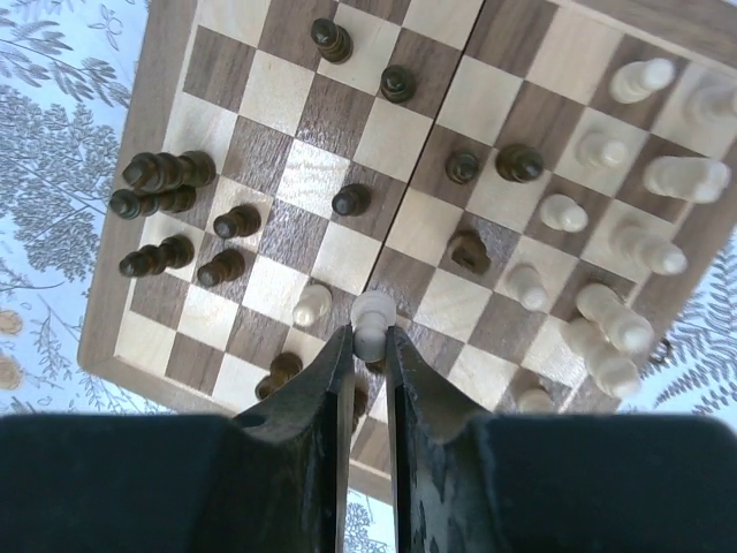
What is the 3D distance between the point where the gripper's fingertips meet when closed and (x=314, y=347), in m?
0.10

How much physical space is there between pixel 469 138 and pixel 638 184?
0.08 m

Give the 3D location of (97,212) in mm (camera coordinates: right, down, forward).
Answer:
(-165, -41, 267)

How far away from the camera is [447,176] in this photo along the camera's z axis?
0.677 feet

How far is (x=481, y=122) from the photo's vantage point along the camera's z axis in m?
0.20

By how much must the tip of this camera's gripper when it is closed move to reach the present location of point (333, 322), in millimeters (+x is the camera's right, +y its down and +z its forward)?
(-19, 2, 88)

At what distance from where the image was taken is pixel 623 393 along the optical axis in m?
0.17

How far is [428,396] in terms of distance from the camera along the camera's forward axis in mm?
88

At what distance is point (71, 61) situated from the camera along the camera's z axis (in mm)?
244

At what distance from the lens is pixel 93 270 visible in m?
0.28

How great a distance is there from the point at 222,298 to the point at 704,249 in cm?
23.8

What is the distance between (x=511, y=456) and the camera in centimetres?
3.2

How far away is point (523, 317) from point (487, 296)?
0.02m

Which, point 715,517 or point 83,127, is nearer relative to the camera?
point 715,517

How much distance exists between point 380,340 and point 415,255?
88 millimetres

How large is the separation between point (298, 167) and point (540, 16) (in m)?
0.12

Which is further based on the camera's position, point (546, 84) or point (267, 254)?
point (267, 254)

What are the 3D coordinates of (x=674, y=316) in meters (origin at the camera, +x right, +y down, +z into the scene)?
(0.145, 0.017, 0.215)

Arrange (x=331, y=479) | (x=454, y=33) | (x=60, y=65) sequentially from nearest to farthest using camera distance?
(x=331, y=479), (x=454, y=33), (x=60, y=65)

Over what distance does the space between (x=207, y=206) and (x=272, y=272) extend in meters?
0.05

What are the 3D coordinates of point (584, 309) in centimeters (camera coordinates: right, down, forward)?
(9.9, 1.3, 21.0)

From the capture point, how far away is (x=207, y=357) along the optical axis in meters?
0.25

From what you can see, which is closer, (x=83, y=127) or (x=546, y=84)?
(x=546, y=84)

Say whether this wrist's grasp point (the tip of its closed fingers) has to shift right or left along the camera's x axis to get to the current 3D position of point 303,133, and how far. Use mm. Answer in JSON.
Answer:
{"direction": "left", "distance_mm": 31}

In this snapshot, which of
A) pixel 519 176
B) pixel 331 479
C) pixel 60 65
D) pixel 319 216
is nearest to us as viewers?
pixel 331 479

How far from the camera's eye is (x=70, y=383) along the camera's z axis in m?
0.30

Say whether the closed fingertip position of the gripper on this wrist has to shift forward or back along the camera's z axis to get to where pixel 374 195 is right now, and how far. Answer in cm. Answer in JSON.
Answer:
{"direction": "forward", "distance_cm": 6.8}
